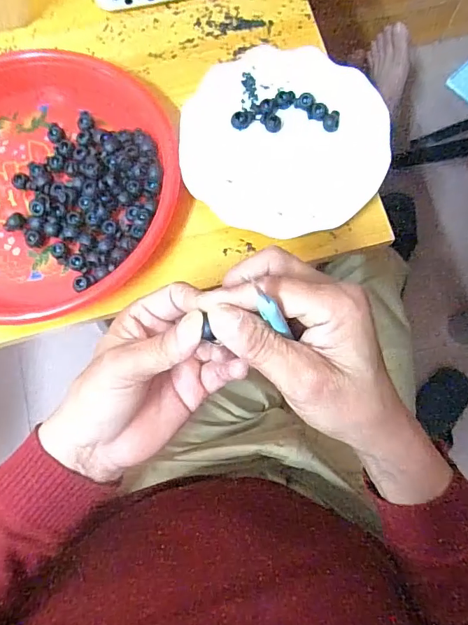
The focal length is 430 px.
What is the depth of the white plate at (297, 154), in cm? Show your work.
Edges: (179, 146), (390, 146)
Physical size ≈ 19.2 cm
Size in pixels = 390 - 179 = 211 px
Distance = focal length × physical size / size in pixels = 430 × 19.2 / 211 = 39.1 cm
